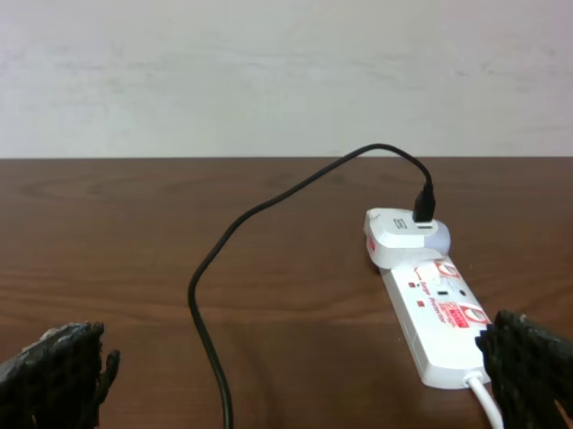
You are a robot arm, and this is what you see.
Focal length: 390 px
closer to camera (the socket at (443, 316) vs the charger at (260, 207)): socket
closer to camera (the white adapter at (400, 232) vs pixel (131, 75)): white adapter at (400, 232)
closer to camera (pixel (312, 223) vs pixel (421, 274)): pixel (421, 274)
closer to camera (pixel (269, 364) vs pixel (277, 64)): pixel (269, 364)
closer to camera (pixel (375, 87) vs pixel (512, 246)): pixel (512, 246)
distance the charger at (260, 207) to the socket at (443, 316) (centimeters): 25
